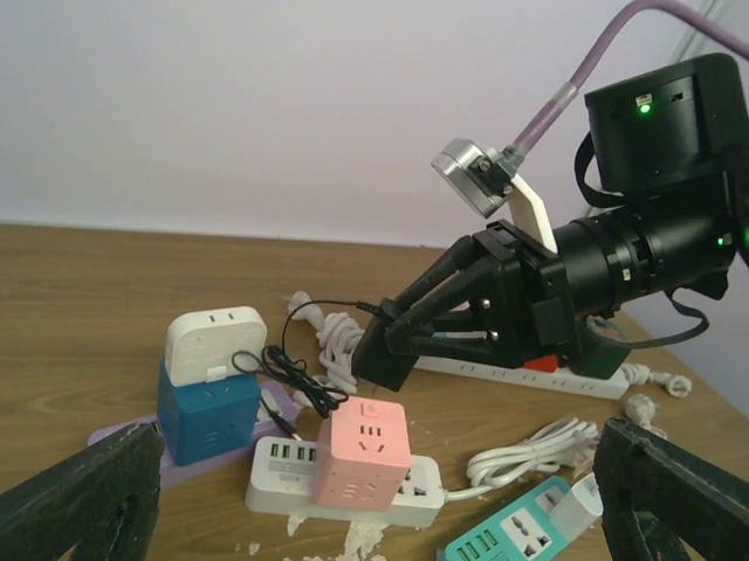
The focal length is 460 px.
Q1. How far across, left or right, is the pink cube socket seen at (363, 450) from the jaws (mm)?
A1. Left 7mm.

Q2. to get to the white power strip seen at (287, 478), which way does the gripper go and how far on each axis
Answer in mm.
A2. Left 67mm / down 215mm / forward 183mm.

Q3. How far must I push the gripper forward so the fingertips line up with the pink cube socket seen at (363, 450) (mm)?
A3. ~168mm.

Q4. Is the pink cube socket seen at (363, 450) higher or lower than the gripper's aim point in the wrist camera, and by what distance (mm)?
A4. Down 170mm.

